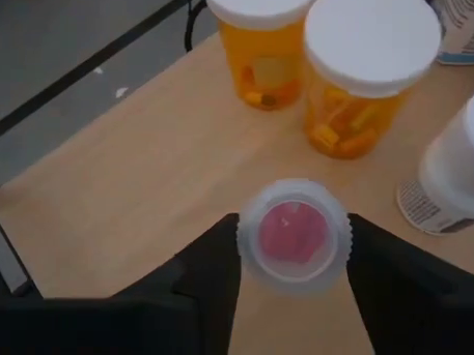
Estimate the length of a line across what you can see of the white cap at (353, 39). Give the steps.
True span ~ 4.2 cm
Endpoints: (305, 39), (440, 39)
Span in the image = 440 - 305 = 135 px
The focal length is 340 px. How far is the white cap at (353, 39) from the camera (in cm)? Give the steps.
Depth = focal length * true span / span in the image = 340 * 4.2 / 135 = 10.6 cm
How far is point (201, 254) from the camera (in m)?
0.076
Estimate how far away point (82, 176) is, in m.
0.163
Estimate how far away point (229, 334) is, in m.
0.088
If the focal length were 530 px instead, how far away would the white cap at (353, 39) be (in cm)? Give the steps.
Depth = focal length * true span / span in the image = 530 * 4.2 / 135 = 16.5 cm
